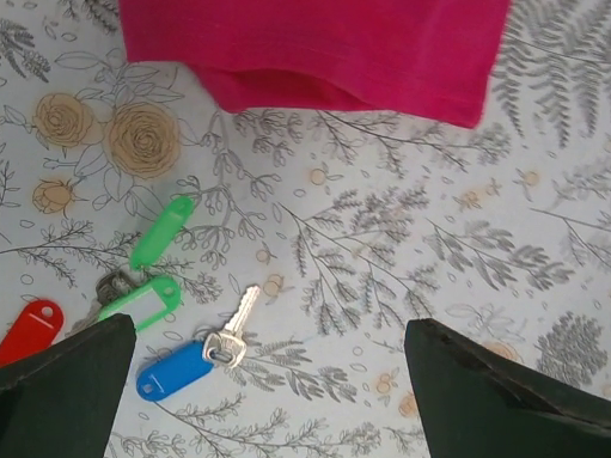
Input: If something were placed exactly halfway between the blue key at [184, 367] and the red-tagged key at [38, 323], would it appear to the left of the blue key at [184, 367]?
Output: yes
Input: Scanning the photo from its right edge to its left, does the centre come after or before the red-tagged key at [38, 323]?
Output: before
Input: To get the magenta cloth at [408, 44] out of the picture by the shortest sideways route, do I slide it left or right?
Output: right
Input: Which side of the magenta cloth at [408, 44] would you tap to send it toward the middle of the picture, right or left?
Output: right
